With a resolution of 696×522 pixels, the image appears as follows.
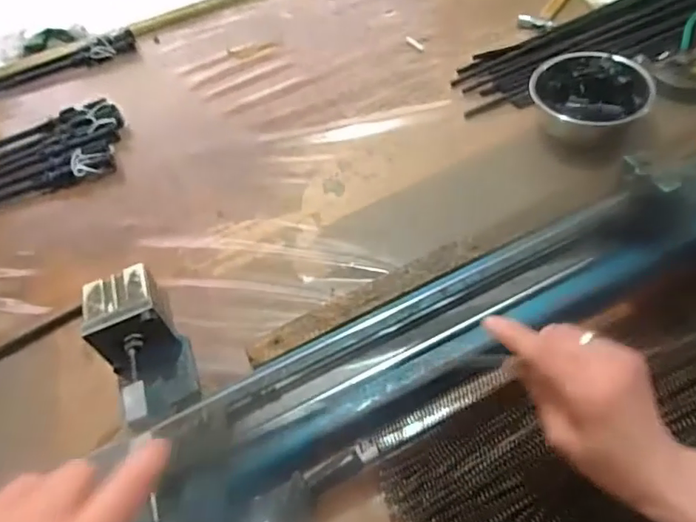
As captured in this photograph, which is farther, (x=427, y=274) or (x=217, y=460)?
(x=427, y=274)

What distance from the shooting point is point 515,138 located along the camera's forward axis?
0.663 meters

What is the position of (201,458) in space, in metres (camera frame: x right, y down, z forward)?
(-0.098, 0.134, 0.381)

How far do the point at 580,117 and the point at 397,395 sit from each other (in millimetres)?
404

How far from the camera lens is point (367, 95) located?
76.1cm

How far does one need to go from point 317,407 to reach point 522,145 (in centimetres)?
42.4

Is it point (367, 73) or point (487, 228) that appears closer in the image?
point (487, 228)

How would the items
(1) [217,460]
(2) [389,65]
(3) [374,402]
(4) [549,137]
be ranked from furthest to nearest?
(2) [389,65]
(4) [549,137]
(3) [374,402]
(1) [217,460]

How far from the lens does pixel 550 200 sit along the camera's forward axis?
586 millimetres

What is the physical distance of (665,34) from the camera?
71.3 centimetres

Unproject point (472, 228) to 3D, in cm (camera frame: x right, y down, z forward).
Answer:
(14.5, -3.7, 60.3)

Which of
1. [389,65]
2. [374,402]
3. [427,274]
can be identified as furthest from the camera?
[389,65]

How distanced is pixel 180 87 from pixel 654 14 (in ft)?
2.423

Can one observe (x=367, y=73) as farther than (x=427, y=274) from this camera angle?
Yes

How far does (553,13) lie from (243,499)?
82.6cm

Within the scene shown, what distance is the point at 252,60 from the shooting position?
88.4 centimetres

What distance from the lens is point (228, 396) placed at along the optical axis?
39.5cm

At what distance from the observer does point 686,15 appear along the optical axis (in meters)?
0.721

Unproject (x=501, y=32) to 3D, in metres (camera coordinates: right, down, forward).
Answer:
(0.251, -0.374, 0.830)

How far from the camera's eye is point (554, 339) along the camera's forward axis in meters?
0.345

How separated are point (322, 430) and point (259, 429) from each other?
0.154ft

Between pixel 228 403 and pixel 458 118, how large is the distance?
502 millimetres

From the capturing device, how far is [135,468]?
0.288 m
